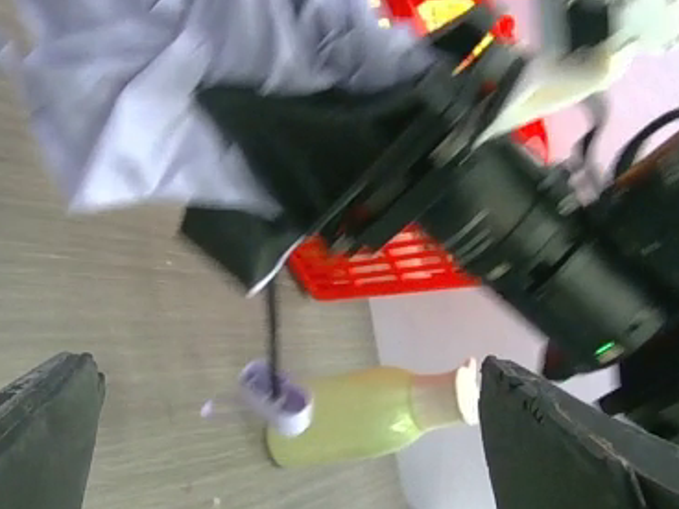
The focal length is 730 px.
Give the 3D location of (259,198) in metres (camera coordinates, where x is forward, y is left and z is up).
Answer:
(0.317, 0.035, 0.024)

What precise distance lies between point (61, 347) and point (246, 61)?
0.262 metres

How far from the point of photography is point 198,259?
608 millimetres

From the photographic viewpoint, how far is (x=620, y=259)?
284 millimetres

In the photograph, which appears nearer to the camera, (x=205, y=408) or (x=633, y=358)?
(x=633, y=358)

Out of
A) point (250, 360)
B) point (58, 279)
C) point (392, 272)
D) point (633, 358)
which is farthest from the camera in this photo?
point (392, 272)

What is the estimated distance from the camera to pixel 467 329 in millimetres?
873

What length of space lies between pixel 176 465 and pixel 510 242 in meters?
0.344

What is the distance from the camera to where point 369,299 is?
926 millimetres

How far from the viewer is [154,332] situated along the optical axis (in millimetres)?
537

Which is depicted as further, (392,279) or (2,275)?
(392,279)

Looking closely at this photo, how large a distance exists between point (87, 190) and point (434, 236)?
15.1 cm

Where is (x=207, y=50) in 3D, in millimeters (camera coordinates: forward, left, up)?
(291, 53, 82)

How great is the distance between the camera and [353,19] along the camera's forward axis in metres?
0.265

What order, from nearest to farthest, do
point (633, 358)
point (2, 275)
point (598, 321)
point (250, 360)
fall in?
point (598, 321) → point (633, 358) → point (2, 275) → point (250, 360)

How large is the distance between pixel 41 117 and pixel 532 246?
22.1 centimetres

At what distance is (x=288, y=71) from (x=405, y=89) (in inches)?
1.84

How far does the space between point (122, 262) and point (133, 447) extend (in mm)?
134

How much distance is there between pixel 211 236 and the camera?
33.3 cm

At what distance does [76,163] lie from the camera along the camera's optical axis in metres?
0.315

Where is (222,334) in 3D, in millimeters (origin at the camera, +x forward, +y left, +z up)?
(612, 100, -69)

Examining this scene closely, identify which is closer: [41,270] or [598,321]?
[598,321]

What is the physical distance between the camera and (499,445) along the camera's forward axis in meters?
0.133
